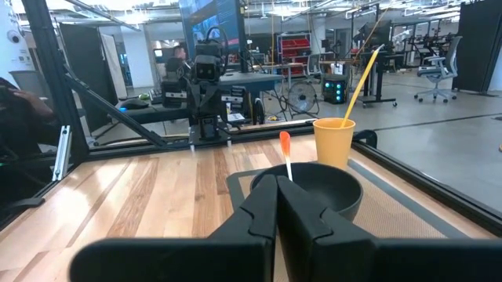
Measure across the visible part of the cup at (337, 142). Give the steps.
Physical span: about 6.8 cm
Edge pixels: (315, 138), (350, 145)
Apparent span = sqrt((350 - 315)^2 + (145 - 138)^2) = 36 px
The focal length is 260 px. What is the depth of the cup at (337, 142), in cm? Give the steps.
Depth = focal length * physical span / apparent span = 260 * 6.8 / 36 = 49.1 cm
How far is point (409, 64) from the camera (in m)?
5.386
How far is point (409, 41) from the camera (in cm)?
500.7
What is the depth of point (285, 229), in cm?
8.4
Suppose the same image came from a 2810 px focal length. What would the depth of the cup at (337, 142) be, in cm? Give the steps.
Depth = focal length * physical span / apparent span = 2810 * 6.8 / 36 = 530.8 cm
